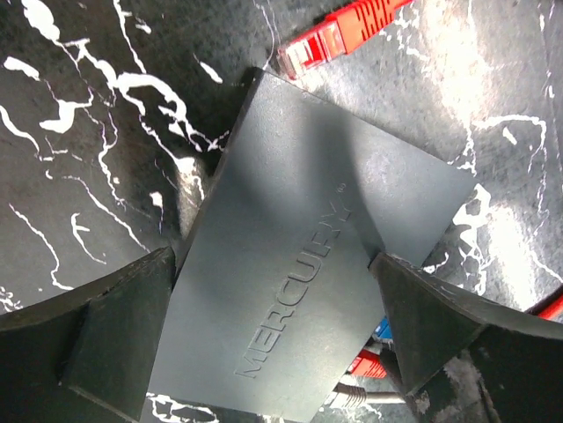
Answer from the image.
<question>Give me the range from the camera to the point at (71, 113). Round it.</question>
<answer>13 cm</answer>
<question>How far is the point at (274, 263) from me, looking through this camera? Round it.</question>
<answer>14 cm</answer>
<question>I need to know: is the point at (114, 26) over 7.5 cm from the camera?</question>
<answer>yes</answer>
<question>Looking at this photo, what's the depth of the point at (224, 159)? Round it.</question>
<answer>12 cm</answer>
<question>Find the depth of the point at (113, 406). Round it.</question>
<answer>9 cm</answer>
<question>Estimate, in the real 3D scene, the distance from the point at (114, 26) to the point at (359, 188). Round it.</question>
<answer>11 cm</answer>
